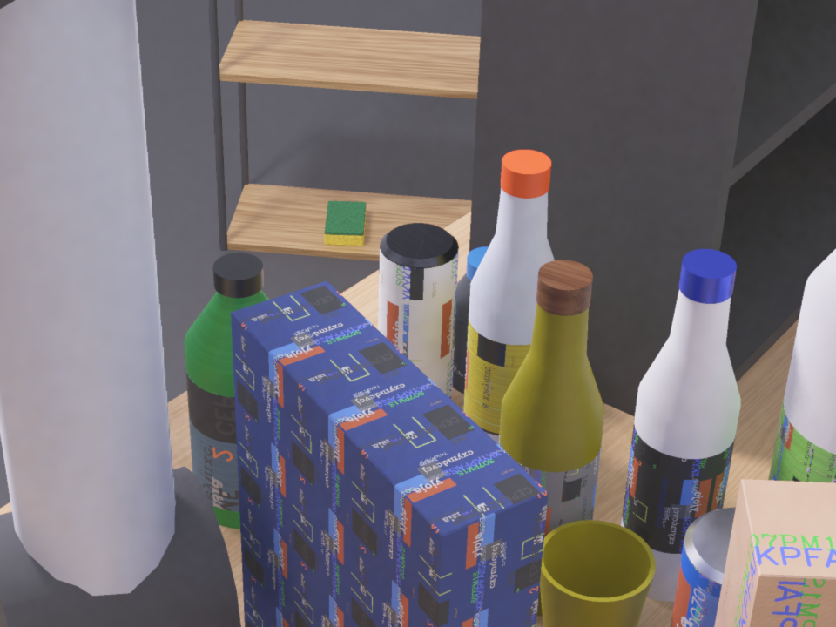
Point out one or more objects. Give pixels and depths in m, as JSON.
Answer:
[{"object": "bottle", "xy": [684, 420], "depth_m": 0.967}]

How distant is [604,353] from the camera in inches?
46.72

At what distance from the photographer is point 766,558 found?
2.574ft

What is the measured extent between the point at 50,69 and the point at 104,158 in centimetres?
4.9

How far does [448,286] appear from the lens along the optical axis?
1130 mm

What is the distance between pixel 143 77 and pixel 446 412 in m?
2.278

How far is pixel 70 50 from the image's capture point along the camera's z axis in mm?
670

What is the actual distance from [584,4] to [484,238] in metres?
0.209

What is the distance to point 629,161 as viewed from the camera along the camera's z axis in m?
1.096

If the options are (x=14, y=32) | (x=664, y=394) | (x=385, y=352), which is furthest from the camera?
(x=664, y=394)

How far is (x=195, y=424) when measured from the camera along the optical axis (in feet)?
3.474

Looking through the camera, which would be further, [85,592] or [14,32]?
[85,592]

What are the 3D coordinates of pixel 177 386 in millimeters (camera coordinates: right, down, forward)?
(-319, 96, 2236)

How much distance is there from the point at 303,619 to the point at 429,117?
6.714 ft

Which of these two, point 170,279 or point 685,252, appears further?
point 170,279

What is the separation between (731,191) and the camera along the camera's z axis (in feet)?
4.699

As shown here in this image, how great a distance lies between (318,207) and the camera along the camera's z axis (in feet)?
8.516

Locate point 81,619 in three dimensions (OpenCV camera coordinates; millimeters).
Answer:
(-164, 149, 824)
